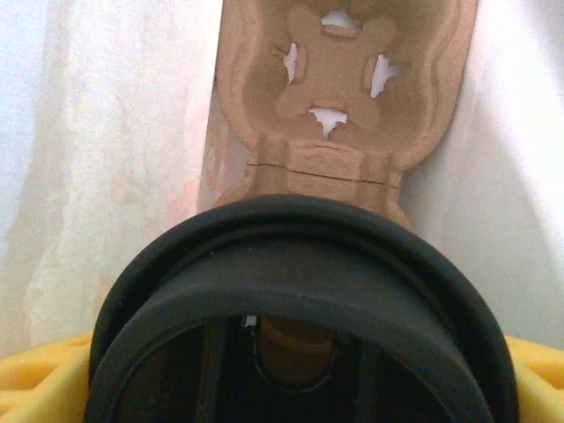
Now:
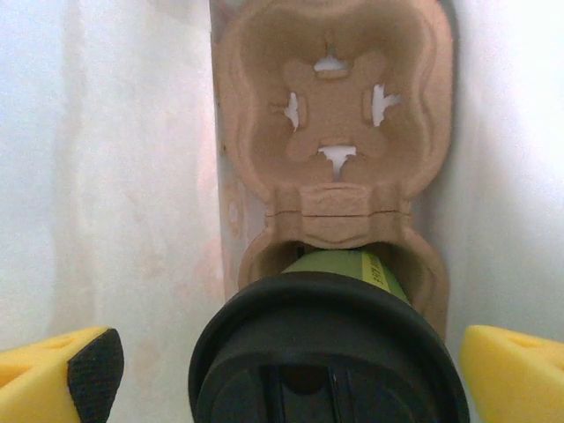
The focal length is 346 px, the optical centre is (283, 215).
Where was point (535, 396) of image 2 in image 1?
on the gripper
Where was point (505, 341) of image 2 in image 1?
on the gripper
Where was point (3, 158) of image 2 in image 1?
out of view
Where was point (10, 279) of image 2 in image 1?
out of view
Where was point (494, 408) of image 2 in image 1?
on the gripper
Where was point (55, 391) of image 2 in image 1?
on the gripper
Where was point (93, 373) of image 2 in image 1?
on the gripper
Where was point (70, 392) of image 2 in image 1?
on the gripper
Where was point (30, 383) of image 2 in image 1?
on the gripper
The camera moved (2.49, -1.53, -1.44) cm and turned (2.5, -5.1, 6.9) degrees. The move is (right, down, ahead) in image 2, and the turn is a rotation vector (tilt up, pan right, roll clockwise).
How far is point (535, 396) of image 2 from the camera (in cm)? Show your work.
Same point in image 1: it moves with the camera, so can't triangulate
Depth ≈ 6.6 cm
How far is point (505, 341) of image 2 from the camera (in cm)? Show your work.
Same point in image 1: it moves with the camera, so can't triangulate
Depth ≈ 7.7 cm
